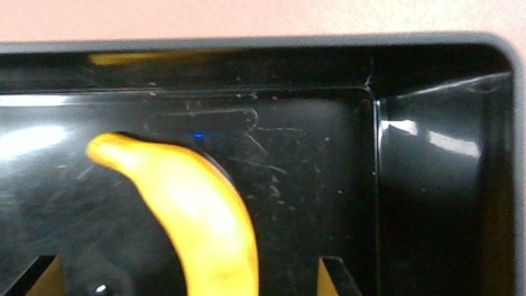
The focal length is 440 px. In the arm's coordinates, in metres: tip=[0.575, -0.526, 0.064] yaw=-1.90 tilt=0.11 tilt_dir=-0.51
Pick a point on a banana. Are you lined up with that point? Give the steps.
Banana: pixel (203, 215)
Where the gripper would land: (193, 257)
Offset right in the image ≈ 0.005 m
Offset up in the image ≈ 0.019 m
Image right, in the arm's axes = (cos(yaw), sin(yaw)) = (cos(-1.90), sin(-1.90)) = (-0.323, -0.946)
Image up, in the arm's axes = (-sin(yaw), cos(yaw)) = (0.946, -0.323)
Move = offset right · image right + offset up · image up = 0.005 · (-0.323, -0.946) + 0.019 · (0.946, -0.323) = (0.016, -0.011) m
New position = tip + move = (0.575, -0.526) + (0.016, -0.011) = (0.591, -0.537) m
Length of the move = √(0.016² + (-0.011)²) = 0.019 m
Lined up (within 0.02 m)? 0.019 < 0.02, so yes
